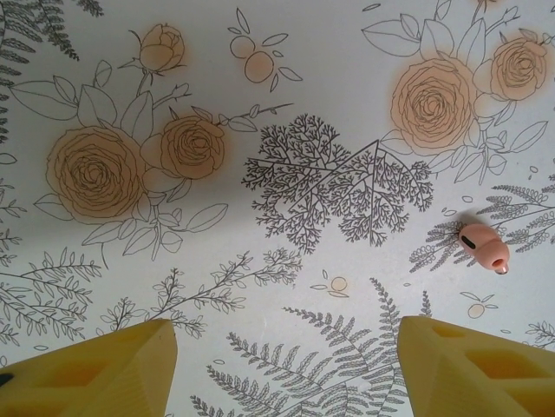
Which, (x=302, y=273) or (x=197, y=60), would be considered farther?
(x=302, y=273)

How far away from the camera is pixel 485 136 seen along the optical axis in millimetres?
153

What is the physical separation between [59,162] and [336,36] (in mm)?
126

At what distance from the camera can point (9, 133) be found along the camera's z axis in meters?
0.134

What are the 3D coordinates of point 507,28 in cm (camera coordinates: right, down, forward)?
(9.8, -7.8, 14.5)

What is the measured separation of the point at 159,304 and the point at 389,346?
0.372 feet

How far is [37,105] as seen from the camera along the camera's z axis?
5.24 inches

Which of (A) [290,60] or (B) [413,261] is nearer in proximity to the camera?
(A) [290,60]

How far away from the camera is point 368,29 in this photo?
0.139 metres

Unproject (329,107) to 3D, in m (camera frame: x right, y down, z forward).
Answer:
(0.021, -0.043, 0.144)

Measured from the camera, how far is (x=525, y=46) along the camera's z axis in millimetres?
147

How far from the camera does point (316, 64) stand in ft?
0.460

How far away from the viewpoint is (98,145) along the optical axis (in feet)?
0.453

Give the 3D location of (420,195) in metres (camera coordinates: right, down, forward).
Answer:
(0.064, -0.006, 0.155)

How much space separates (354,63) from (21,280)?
0.170 m

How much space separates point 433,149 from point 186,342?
0.471ft

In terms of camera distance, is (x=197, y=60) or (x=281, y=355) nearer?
(x=197, y=60)

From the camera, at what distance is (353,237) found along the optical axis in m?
0.155

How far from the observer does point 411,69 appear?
0.144 m

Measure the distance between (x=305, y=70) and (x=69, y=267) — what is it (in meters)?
0.132

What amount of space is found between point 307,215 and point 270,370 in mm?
79
